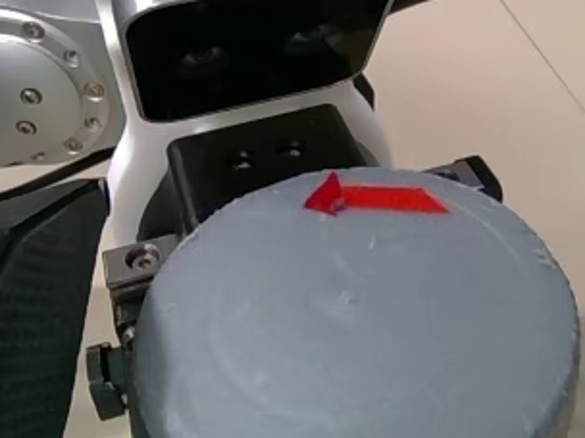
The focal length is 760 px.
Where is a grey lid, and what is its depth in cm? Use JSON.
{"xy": [356, 375], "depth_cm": 7.2}
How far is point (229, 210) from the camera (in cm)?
9.7
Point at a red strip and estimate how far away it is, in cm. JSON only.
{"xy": [331, 196], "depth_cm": 9.4}
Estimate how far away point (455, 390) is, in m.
0.07
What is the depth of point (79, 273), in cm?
8.9
